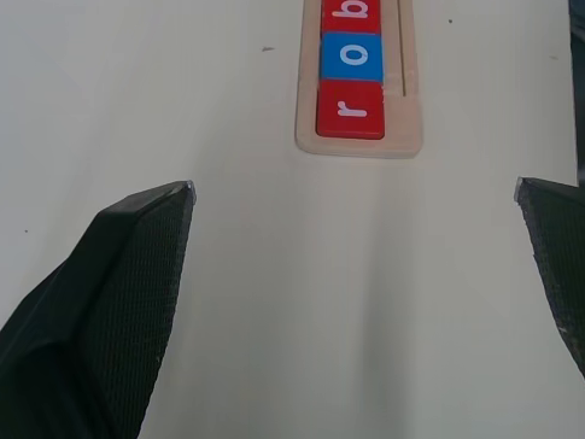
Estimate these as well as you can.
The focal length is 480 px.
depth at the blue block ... 24 centimeters
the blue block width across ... 3 centimeters
